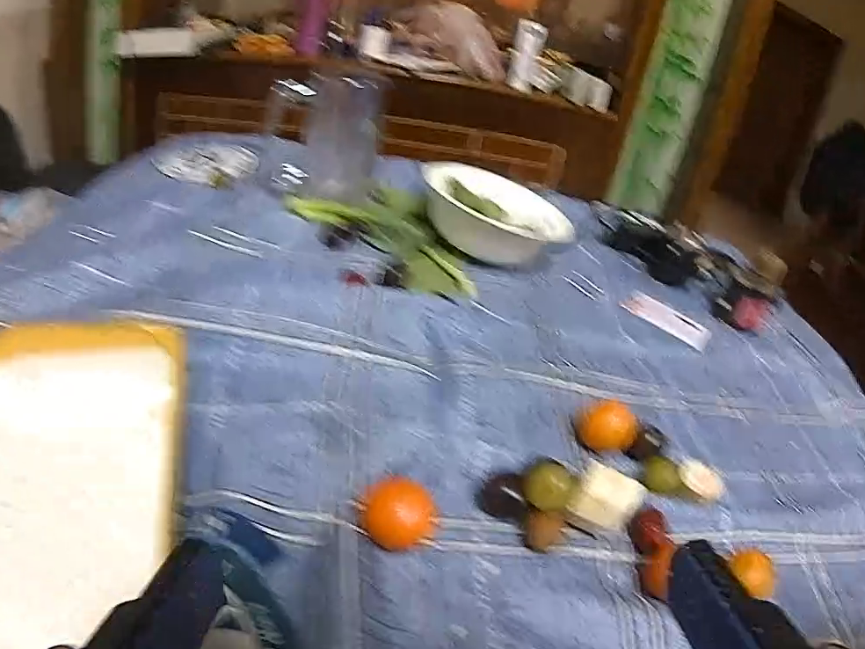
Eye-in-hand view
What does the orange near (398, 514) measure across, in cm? 3.6 cm
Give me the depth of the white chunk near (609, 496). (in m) 0.264 m
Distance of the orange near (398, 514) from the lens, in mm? 239 mm
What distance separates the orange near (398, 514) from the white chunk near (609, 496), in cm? 10.8 cm
